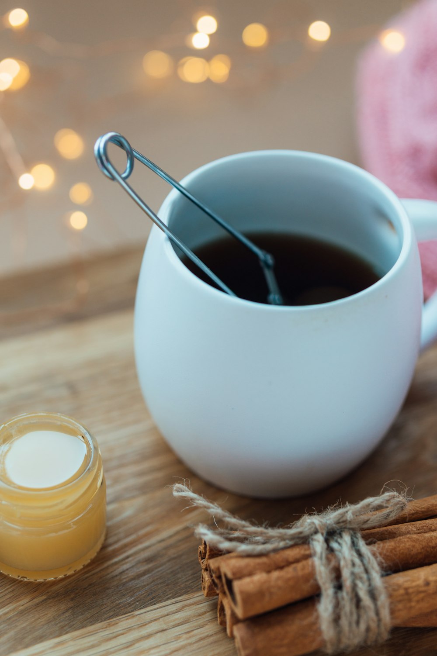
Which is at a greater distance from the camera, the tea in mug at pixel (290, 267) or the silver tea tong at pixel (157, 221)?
The tea in mug is the farther one.
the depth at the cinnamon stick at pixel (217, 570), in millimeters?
It's roughly 319 mm from the lens.
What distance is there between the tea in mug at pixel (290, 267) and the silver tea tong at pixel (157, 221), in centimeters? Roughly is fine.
~7 cm
